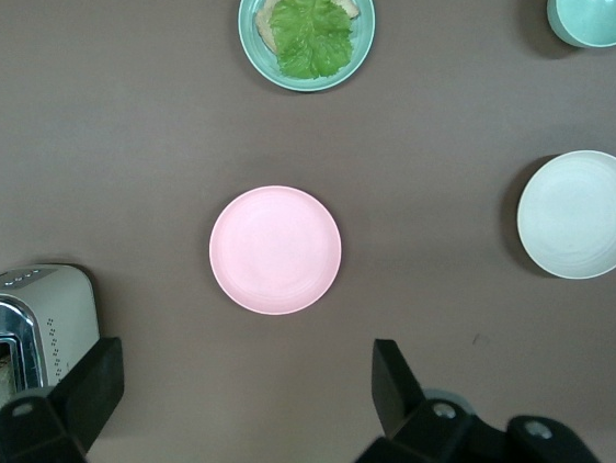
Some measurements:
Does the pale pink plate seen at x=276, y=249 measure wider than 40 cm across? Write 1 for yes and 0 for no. 0
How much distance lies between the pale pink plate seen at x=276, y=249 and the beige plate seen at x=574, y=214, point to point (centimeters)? 47 cm
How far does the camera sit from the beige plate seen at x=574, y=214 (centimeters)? 66 cm
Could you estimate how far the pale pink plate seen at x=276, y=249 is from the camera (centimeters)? 66 cm
